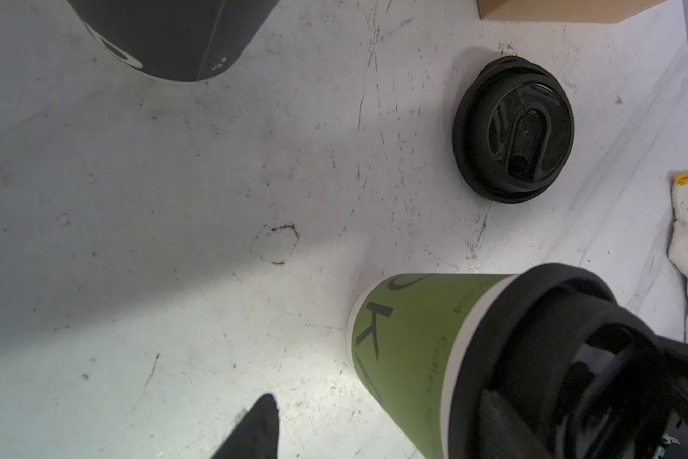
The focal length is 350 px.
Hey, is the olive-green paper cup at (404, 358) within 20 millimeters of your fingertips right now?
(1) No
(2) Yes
1
